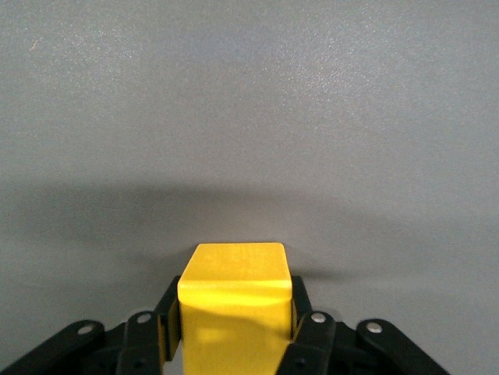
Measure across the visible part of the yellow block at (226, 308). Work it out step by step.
Real size ≈ 4.7 cm
Edge pixels: (180, 308), (291, 308)
Size in the image = 291 - 180 = 111 px
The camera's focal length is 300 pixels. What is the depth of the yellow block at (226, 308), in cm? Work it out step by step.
Distance from the camera = focal length · real size / size in the image = 300 · 4.7 / 111 = 12.7 cm
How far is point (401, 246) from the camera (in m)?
0.182
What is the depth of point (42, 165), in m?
0.166
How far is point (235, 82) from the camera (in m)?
0.164
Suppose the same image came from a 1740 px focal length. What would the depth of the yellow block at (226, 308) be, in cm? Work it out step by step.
Distance from the camera = focal length · real size / size in the image = 1740 · 4.7 / 111 = 73.7 cm
